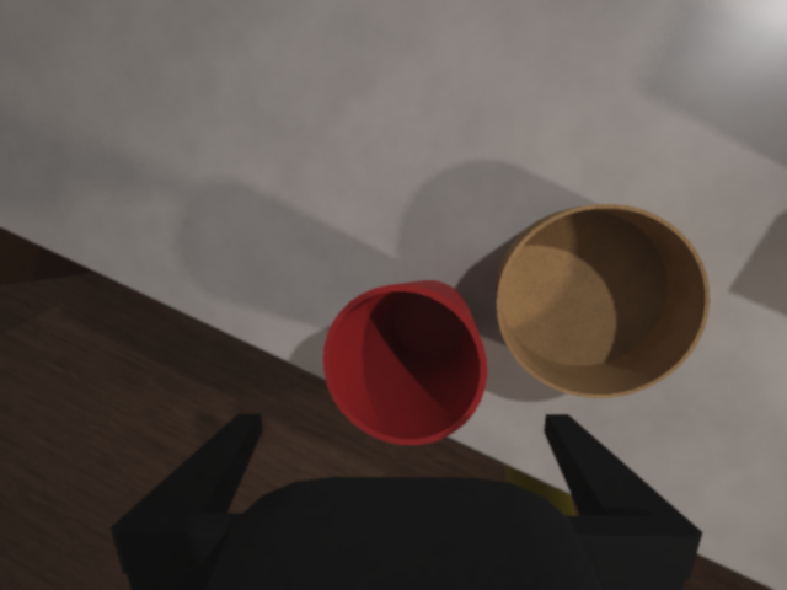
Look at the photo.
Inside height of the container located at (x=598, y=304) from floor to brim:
1.8 inches
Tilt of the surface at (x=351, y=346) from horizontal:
83°
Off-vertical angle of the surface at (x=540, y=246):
90°
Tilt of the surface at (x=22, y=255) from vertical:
0°
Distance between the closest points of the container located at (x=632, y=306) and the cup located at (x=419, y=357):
0.5 inches
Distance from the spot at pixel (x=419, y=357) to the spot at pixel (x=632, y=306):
5.2 inches
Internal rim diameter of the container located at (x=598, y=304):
3.7 inches
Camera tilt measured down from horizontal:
75°
